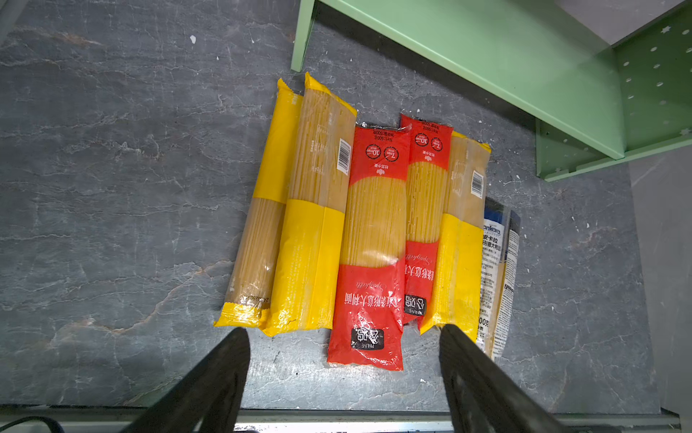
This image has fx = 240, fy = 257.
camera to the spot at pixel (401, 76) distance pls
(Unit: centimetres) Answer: 40.3 centimetres
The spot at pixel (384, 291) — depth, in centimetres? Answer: 28.5 centimetres
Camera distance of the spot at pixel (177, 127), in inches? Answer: 11.1 inches
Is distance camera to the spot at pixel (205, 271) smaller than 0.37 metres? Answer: yes
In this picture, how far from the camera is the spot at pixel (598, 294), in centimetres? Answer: 47.1 centimetres
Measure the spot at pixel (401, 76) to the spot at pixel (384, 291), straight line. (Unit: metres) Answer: 0.323 metres
